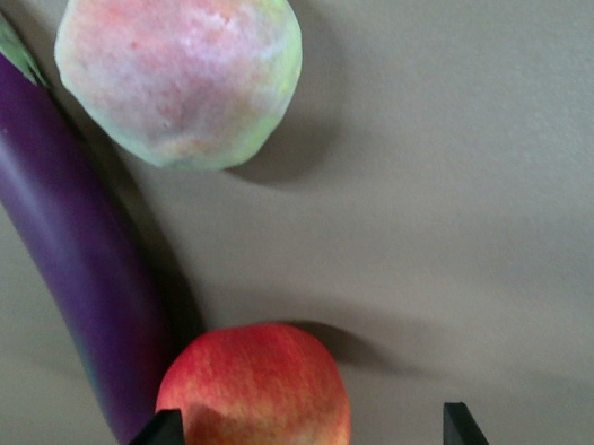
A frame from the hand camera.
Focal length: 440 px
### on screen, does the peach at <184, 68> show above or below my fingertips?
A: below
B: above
B

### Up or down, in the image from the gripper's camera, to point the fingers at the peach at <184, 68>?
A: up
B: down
A

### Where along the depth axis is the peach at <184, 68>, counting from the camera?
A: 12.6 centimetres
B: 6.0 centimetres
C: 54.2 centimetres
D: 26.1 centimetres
A

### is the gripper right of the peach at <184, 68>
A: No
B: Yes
B

